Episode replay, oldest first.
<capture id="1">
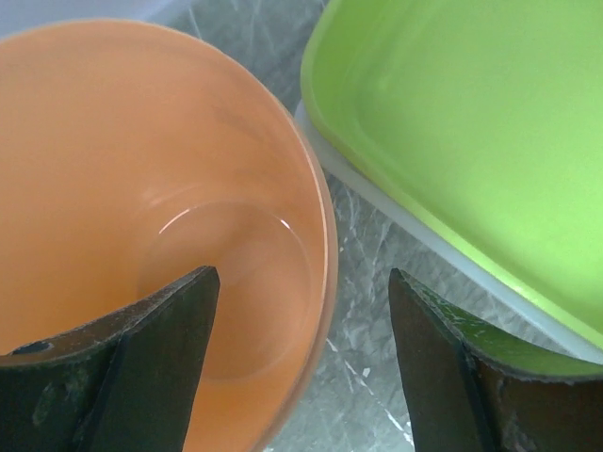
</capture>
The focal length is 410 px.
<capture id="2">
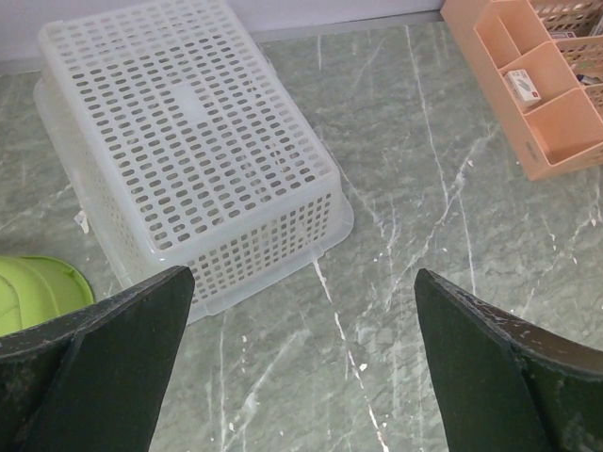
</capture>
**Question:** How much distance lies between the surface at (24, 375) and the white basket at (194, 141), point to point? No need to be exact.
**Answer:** ~336 millimeters

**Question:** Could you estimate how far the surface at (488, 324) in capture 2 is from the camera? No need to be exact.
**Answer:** ~91 millimeters

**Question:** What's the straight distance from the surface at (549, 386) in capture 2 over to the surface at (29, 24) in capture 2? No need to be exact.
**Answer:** ~594 millimeters

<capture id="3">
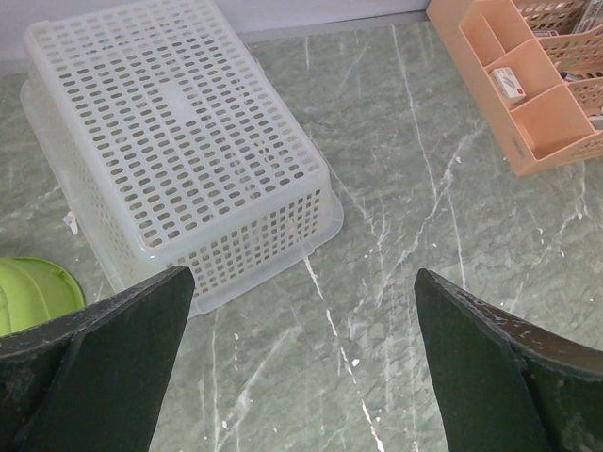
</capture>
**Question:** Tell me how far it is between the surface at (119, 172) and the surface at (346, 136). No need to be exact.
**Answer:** ~293 millimeters

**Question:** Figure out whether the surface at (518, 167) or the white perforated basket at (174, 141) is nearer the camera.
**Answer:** the white perforated basket at (174, 141)

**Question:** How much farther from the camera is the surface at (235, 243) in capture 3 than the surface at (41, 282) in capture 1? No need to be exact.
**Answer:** 96 millimeters

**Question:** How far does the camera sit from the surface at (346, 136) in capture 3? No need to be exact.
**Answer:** ~542 millimeters

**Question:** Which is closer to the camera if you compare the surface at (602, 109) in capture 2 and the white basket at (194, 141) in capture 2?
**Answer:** the white basket at (194, 141) in capture 2

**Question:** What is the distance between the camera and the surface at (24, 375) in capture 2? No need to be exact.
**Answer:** ~68 millimeters

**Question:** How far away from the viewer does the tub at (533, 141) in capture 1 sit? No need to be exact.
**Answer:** ~327 millimeters

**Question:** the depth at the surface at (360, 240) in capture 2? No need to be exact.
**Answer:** ~483 millimeters

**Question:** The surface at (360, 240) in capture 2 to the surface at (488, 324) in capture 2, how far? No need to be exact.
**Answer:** ~394 millimeters

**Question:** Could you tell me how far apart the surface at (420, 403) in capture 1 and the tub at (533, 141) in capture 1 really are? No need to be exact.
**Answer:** ~297 millimeters

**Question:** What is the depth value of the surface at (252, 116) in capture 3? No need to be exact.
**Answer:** ~408 millimeters

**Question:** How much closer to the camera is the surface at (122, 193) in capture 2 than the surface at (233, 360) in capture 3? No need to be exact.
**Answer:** 58 millimeters

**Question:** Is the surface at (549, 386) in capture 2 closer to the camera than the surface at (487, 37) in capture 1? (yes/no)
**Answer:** yes

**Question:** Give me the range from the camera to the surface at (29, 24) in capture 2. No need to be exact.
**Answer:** ~471 millimeters

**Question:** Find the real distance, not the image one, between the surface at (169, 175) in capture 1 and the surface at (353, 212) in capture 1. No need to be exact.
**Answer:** ~186 millimeters

